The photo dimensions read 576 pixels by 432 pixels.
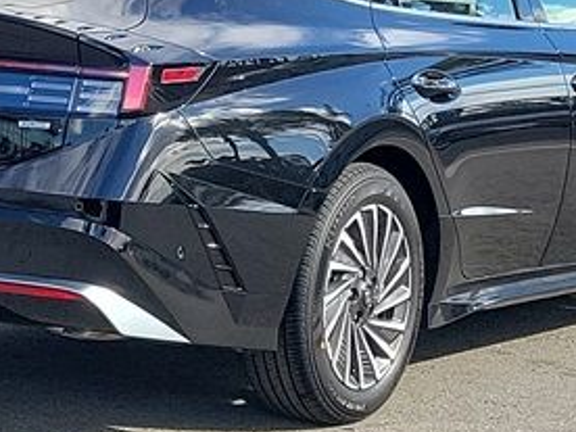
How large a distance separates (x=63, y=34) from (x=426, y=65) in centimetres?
133

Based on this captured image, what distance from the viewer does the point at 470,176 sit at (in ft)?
21.2

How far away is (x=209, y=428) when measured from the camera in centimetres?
600

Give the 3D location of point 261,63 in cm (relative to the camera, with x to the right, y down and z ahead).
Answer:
(-7, -41, 571)

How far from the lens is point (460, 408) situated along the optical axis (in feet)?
21.0

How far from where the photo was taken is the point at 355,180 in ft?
19.5

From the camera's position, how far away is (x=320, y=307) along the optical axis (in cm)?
586

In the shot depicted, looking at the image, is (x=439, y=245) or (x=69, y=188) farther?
(x=439, y=245)

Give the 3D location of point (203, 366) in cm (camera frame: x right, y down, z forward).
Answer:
(-27, 48, 677)

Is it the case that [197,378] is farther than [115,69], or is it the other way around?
[197,378]

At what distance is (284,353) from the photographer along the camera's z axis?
230 inches

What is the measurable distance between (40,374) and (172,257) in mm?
1207

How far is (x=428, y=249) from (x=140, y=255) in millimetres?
1288

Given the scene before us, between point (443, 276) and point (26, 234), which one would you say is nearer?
point (26, 234)

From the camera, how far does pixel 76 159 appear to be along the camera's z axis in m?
5.36

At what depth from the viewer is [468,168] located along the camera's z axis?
645 centimetres

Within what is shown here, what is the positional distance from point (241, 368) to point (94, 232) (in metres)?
1.10

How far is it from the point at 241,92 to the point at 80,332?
0.77 metres

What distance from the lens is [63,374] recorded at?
6557 millimetres

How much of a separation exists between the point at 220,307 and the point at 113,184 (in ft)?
1.63

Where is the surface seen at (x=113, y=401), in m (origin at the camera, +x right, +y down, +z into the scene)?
(-0.52, 0.55, 6.25)
